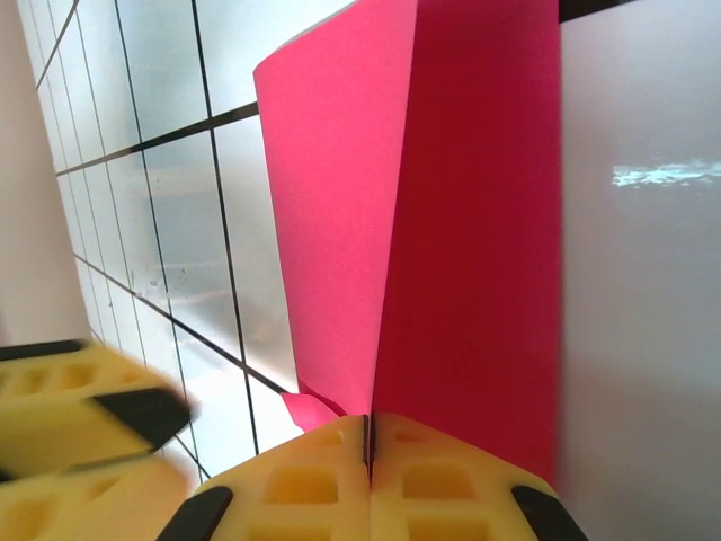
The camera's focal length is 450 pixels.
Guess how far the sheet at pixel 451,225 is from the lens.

About 0.086 m

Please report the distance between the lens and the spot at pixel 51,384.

About 0.123 m

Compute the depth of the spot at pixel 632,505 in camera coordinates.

About 0.072 m

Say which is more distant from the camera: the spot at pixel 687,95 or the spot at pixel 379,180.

The spot at pixel 379,180

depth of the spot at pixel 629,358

About 0.068 m

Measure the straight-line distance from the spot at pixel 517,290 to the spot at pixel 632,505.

About 0.040 m

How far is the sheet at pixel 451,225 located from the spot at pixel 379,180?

About 0.022 m

